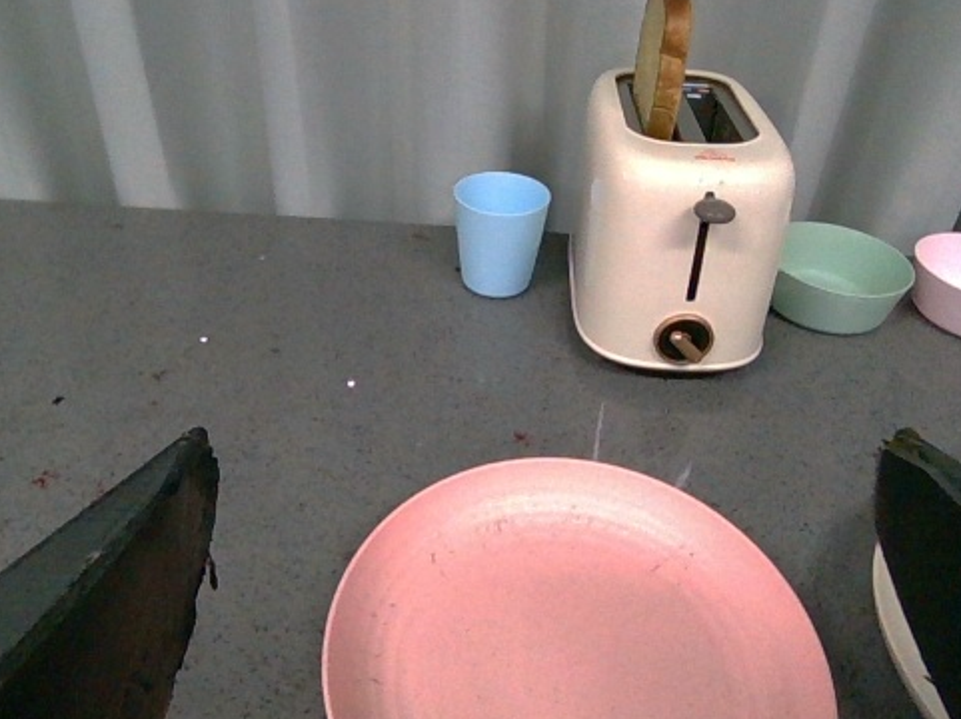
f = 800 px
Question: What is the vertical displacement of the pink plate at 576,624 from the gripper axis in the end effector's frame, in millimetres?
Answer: The pink plate at 576,624 is 275 millimetres down.

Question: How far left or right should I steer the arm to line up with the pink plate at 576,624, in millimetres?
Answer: 45 millimetres right, roughly.

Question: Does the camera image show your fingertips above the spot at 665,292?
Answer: No.

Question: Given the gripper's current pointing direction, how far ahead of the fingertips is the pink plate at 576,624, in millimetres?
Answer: 185 millimetres or so.

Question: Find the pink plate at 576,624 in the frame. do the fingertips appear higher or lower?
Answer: In the frame, the fingertips appear higher than the pink plate at 576,624.

